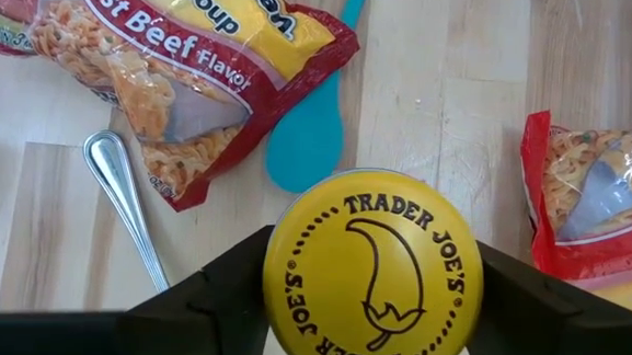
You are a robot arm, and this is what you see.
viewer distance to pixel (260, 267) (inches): 3.2
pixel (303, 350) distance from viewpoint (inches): 2.9
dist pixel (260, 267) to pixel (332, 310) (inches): 0.7
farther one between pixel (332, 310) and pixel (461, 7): pixel (461, 7)
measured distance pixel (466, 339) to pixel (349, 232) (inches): 1.3
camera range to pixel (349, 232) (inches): 3.0
